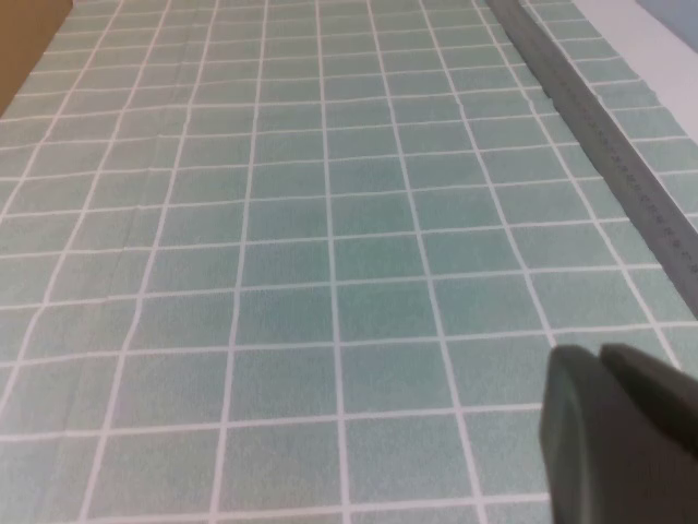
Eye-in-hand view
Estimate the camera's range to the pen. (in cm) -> The camera can't see the pen from here.
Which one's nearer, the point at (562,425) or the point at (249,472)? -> The point at (562,425)
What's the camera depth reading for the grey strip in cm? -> 42.3 cm
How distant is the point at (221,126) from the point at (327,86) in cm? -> 9.4 cm
